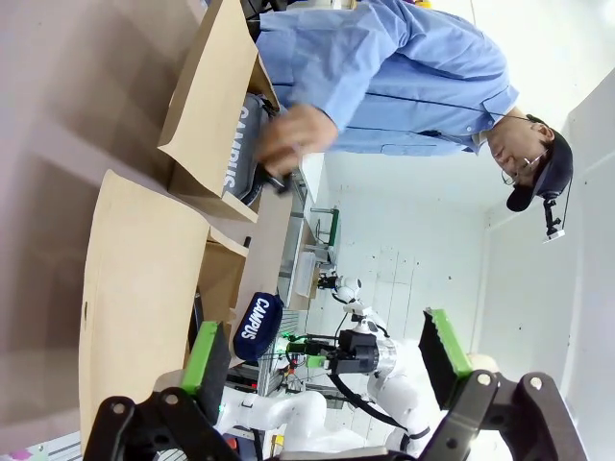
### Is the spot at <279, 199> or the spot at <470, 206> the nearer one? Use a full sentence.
Of the spot at <279, 199> and the spot at <470, 206>, the shallower in depth is the spot at <279, 199>.

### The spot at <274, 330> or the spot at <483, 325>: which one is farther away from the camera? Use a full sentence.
For the spot at <274, 330> versus the spot at <483, 325>, the deeper object is the spot at <483, 325>.

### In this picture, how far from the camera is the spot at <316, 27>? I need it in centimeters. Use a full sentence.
The z-distance from the camera to the spot at <316, 27> is 63.4 centimetres.

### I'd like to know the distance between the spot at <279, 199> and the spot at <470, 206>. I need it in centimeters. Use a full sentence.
The distance separating the spot at <279, 199> and the spot at <470, 206> is roughly 321.7 centimetres.

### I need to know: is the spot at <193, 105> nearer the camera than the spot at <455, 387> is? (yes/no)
No.

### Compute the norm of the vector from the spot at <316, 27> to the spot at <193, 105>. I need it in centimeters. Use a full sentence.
As the crow flies, the spot at <316, 27> to the spot at <193, 105> is 45.4 centimetres.

